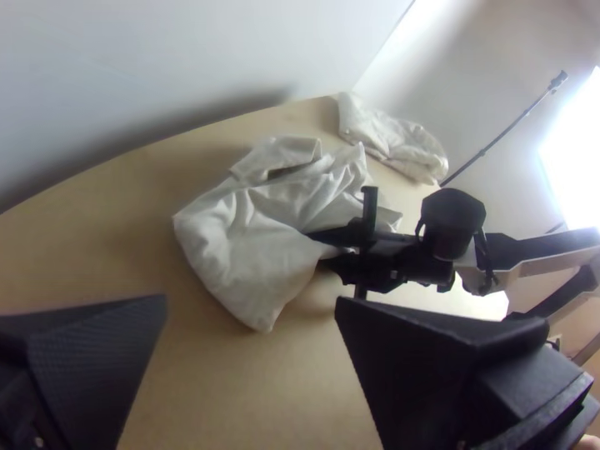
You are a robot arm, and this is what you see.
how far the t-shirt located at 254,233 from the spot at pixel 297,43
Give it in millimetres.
499 mm
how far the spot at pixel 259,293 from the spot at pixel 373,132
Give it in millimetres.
447 mm
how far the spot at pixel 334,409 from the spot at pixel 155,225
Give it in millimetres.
332 mm
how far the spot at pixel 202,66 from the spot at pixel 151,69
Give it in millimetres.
108 mm
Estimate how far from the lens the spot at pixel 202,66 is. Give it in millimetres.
454 mm
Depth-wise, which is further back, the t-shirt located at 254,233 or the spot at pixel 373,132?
The spot at pixel 373,132
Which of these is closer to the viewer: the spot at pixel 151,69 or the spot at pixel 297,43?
The spot at pixel 151,69
